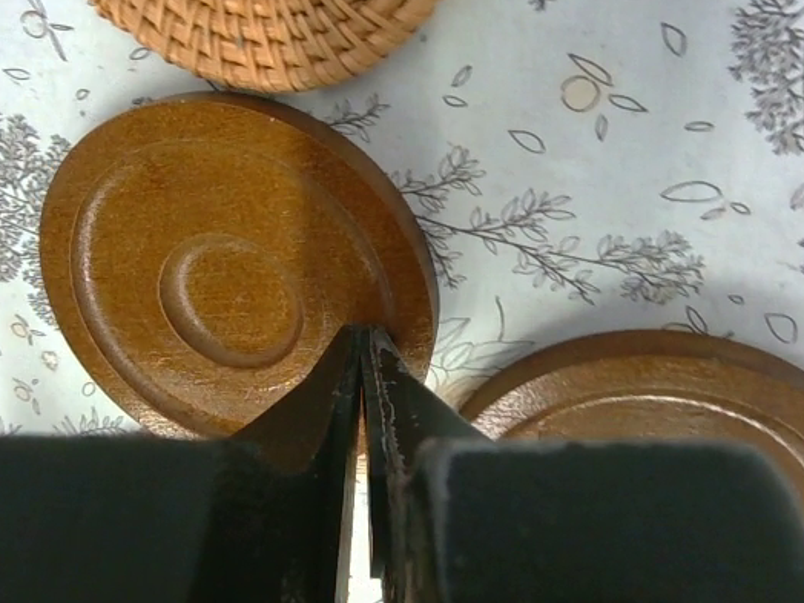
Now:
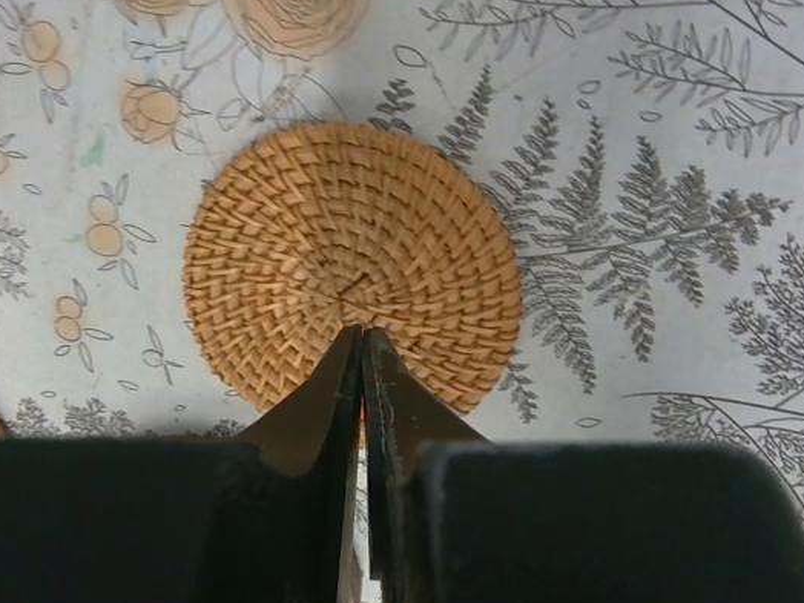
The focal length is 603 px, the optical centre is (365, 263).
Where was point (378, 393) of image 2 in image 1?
on the gripper
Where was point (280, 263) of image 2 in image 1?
out of view
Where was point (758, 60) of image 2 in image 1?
out of view
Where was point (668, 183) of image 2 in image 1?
out of view
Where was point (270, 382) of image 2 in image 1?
[172, 8]
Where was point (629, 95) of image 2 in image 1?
out of view
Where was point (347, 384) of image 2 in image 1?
on the gripper
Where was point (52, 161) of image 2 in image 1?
out of view
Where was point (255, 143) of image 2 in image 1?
out of view
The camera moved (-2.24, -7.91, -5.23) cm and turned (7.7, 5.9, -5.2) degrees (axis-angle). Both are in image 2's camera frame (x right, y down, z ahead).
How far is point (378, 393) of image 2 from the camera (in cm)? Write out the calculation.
In image 1: it moves with the camera, so can't triangulate
Estimated depth ≈ 9.8 cm
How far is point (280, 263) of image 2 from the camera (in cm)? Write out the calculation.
In image 1: out of view, so can't triangulate
Estimated depth ≈ 17.5 cm
